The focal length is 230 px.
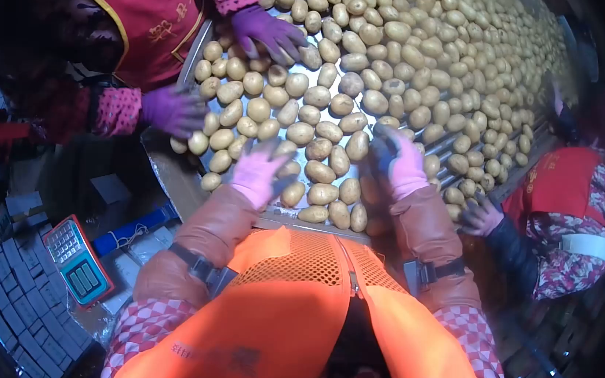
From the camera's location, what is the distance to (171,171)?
2.223 feet

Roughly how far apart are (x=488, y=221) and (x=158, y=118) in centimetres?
85.0

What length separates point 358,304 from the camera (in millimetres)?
199

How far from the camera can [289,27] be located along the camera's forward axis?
385 mm

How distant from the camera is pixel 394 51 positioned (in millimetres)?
436

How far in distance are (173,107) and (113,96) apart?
5.90 inches

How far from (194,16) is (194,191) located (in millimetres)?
595

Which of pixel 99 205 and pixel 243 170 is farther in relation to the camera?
pixel 99 205

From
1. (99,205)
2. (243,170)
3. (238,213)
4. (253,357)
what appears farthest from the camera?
(99,205)

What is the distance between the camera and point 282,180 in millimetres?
489

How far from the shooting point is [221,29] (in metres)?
0.43

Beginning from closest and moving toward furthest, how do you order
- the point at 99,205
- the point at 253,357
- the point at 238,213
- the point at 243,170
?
the point at 253,357 → the point at 238,213 → the point at 243,170 → the point at 99,205

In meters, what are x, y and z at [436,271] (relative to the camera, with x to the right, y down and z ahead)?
(0.217, 0.131, 0.298)

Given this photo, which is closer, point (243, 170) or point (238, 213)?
point (238, 213)

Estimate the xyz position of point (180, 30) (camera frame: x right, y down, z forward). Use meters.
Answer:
(-0.261, -0.349, 0.347)

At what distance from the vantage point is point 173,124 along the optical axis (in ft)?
1.46

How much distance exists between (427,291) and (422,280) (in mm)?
21

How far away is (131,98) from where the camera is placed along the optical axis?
34.5cm

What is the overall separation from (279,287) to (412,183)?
0.891 ft

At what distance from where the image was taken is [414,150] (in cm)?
36.0

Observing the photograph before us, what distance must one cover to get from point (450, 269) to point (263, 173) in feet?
1.29

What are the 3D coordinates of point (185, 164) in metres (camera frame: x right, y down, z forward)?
(-0.421, -0.091, 0.739)
